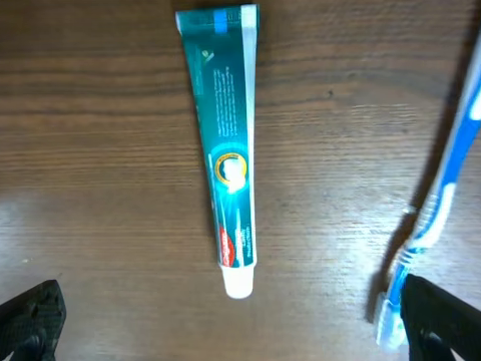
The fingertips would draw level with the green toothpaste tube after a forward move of 0.080 metres.
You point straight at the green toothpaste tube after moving 0.002 metres left and 0.071 metres up.
